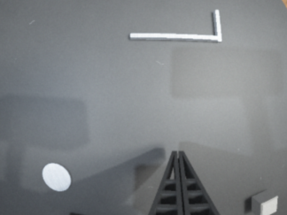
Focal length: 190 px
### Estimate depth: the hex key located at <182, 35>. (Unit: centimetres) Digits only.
12.5

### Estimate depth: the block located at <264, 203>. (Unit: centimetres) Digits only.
12.4

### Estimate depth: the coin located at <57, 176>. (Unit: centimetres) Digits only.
13.1

